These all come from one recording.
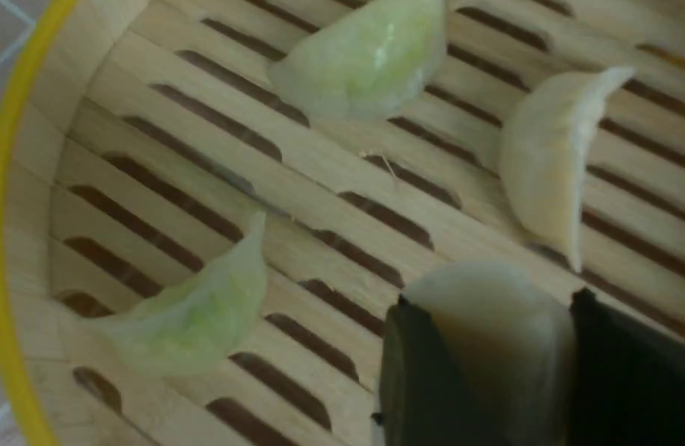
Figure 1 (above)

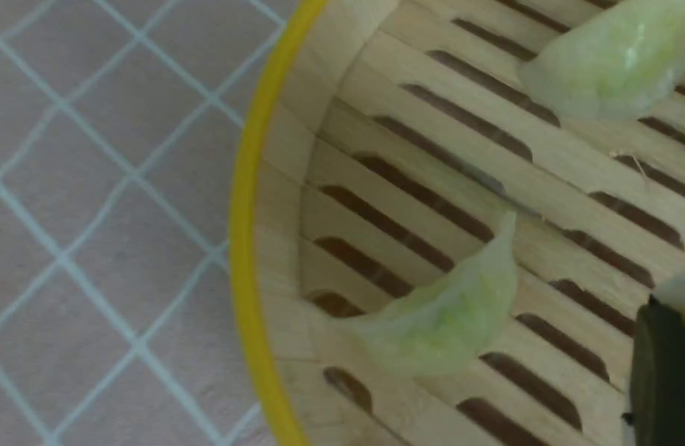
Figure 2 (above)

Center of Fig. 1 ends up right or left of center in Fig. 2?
right
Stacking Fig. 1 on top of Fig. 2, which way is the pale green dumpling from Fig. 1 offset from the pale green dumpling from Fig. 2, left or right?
left
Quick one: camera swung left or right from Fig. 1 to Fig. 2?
left
